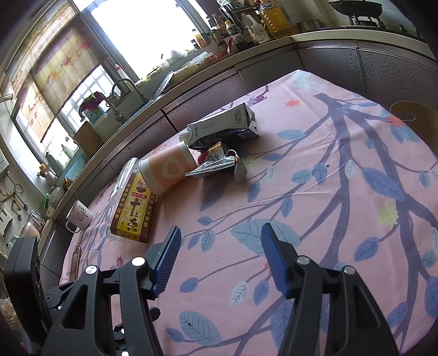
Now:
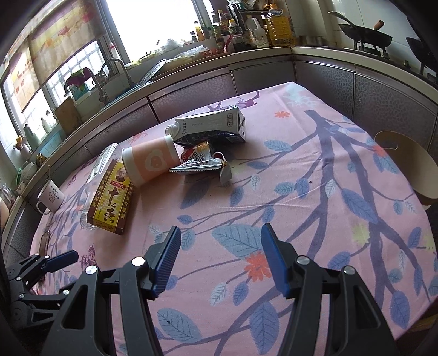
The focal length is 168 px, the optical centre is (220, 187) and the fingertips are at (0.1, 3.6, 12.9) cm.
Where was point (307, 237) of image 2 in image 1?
[329, 225]
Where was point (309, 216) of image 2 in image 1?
[330, 202]
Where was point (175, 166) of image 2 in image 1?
[191, 170]
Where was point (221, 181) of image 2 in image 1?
[236, 178]
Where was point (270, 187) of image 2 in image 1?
[286, 177]
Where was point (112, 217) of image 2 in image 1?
[135, 226]
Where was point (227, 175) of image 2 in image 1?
[241, 171]
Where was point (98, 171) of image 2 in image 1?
[120, 185]
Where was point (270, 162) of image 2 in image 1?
[284, 152]
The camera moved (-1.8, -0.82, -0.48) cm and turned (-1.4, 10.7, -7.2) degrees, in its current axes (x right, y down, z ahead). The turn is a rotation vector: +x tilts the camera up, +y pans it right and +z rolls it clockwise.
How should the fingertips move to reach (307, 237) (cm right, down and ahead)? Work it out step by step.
Match in image 1: (329, 225)
Lens distortion: too large to triangulate
Estimated depth ~ 14.1 cm
Right of the camera ~ 8.4 cm
Down from the camera ~ 4.9 cm
From the fingertips = (right, down, depth) - fingertips = (8.4, 4.9, 14.1) - (0.1, 3.6, 12.9) = (8.3, 1.3, 1.2) cm
Between the fingers? no
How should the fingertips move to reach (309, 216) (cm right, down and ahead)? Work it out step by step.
Match in image 1: (330, 202)
Lens distortion: too large to triangulate
Estimated depth ~ 15.4 cm
Right of the camera ~ 9.1 cm
Down from the camera ~ 3.0 cm
From the fingertips = (right, down, depth) - fingertips = (9.1, 3.0, 15.4) - (0.1, 3.6, 12.9) = (9.0, -0.6, 2.5) cm
Between the fingers? no
